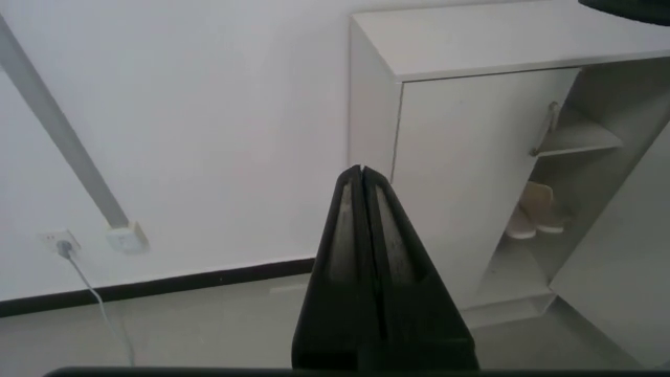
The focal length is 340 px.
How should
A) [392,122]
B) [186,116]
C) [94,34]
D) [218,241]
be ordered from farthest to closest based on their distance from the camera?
[218,241], [186,116], [94,34], [392,122]

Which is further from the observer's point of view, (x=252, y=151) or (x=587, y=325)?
(x=587, y=325)

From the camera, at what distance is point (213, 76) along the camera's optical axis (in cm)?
66.3

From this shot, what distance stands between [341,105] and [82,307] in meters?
1.006

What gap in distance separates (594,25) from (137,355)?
126.7 centimetres

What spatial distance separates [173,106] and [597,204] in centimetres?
93.3

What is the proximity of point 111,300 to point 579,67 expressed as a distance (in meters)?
1.274

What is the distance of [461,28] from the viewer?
531 millimetres

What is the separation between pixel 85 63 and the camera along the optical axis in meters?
0.611

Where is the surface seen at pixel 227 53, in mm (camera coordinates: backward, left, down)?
(-639, 197, -262)

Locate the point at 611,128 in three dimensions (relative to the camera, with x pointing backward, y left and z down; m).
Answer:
(-0.700, -0.574, -0.136)

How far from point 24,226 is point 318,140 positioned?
29.25 inches

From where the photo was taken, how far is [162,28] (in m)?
0.594

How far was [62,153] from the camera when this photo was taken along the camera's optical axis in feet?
2.260

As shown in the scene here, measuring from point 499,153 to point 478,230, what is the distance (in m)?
0.189

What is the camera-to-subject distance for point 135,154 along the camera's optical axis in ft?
2.441

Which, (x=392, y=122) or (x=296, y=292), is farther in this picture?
(x=296, y=292)

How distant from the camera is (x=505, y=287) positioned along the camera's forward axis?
3.065ft

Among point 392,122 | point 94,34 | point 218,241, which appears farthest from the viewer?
point 218,241

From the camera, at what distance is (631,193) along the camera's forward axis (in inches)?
26.38

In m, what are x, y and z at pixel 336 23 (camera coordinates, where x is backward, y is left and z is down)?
(-0.635, -0.006, -0.317)

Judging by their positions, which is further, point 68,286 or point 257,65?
point 68,286

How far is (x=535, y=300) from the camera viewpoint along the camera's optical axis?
1.007 m
